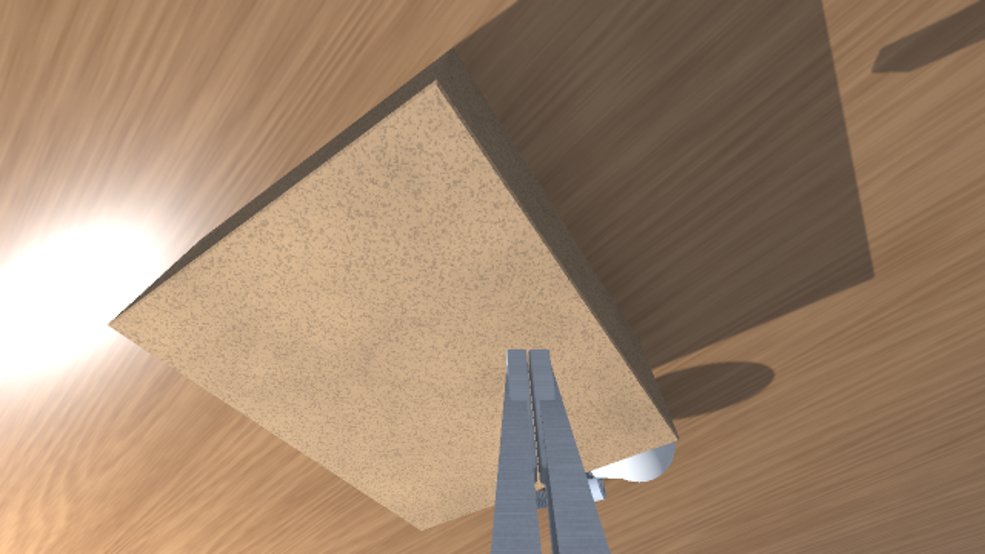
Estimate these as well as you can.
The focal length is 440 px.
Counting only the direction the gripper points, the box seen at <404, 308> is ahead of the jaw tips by 2 centimetres.
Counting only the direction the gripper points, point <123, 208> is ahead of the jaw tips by 8 centimetres.
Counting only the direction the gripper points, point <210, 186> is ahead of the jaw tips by 8 centimetres.
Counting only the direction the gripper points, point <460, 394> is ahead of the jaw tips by 2 centimetres.
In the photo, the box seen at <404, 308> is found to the left of the gripper.
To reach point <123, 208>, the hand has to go left.
